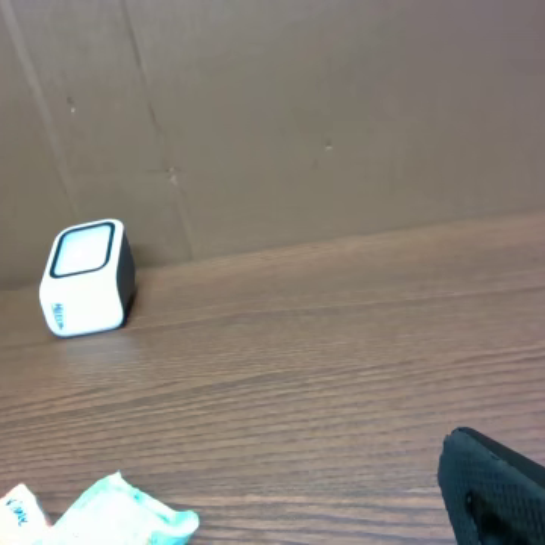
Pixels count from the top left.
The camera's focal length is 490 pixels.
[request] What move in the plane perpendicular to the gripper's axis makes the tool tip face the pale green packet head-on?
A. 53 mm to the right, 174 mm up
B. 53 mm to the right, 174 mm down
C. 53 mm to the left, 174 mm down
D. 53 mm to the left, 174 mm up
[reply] C. 53 mm to the left, 174 mm down
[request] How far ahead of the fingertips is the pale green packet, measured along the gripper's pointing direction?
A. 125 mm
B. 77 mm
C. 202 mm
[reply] A. 125 mm
